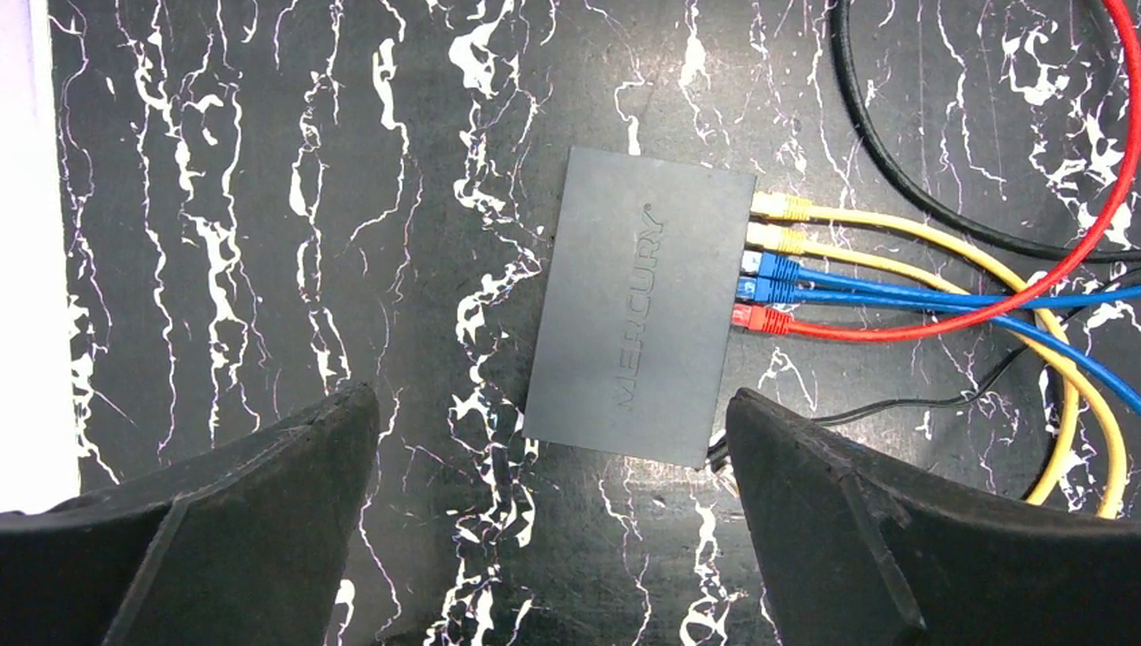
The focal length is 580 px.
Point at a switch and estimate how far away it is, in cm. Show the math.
Position in the image: (638, 311)
Endpoints: (612, 453), (663, 161)
Size in pixels = √((663 - 612)² + (453 - 161)²) = 296 px
Actual size ≈ 15.6 cm
Depth = focal length × actual size / size in pixels = 580 × 15.6 / 296 = 30.6 cm
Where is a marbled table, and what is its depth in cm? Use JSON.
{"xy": [269, 201], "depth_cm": 34.3}
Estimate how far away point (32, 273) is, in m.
0.351
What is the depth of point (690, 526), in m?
0.334
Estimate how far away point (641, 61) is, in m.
0.329
